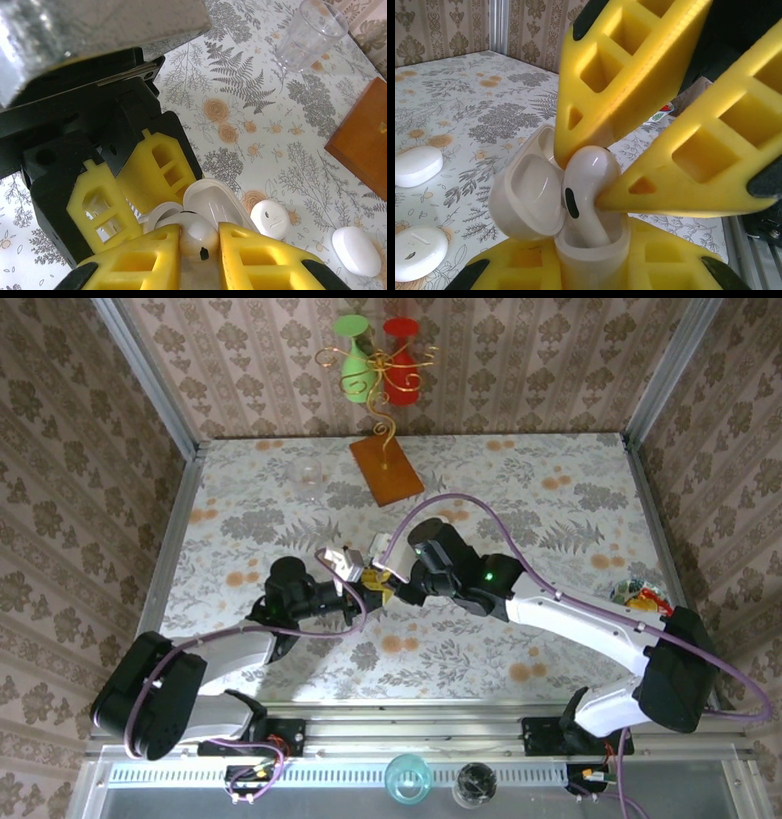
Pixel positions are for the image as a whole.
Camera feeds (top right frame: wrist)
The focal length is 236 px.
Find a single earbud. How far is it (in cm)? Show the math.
Position in the image: (582, 188)
Opposite edges: (582, 238), (595, 146)
Size in the image = √((595 − 582)² + (238 − 146)²) = 93 px
Physical size ≈ 2.5 cm
Distance from the camera = focal length × physical size ÷ size in the image = 236 × 2.5 ÷ 93 = 6.3 cm
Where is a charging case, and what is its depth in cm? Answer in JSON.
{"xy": [591, 257], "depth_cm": 5.7}
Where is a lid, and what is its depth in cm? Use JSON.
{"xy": [525, 202], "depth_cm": 6.1}
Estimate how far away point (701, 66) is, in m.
0.100
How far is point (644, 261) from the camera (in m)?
0.061
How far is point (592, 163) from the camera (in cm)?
6.0
